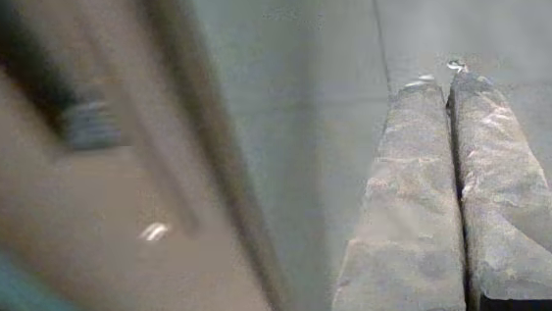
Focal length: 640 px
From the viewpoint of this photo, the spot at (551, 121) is 4.2 ft away.
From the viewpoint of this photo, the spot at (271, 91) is 4.5 ft away.
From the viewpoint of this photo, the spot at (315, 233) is 4.0 ft away.
